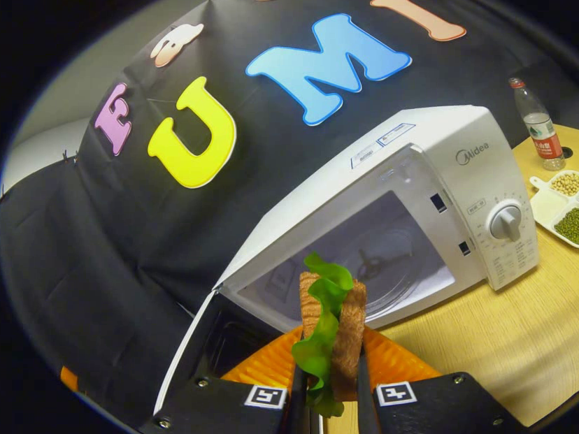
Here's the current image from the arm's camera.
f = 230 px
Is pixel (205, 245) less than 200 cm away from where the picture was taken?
yes
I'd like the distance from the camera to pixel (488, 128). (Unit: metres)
That's 0.114 m.
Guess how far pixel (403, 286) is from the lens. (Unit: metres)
Maybe 0.295 m.
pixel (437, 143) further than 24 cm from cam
no
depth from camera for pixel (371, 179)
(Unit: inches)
Estimated at 6.8 in.
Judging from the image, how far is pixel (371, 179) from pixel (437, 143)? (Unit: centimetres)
About 6.5 cm, straight-line.
